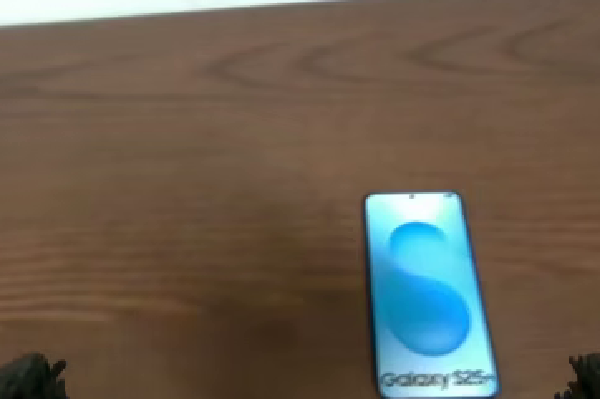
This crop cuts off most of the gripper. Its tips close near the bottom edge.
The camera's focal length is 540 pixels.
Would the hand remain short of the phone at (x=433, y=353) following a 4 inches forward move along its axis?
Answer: Yes
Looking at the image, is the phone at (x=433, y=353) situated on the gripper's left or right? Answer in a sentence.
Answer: The phone at (x=433, y=353) lies to the gripper's right.
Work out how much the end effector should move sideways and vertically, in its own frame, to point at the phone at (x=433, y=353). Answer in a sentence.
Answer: It's 3.1 inches right and 6.6 inches down.
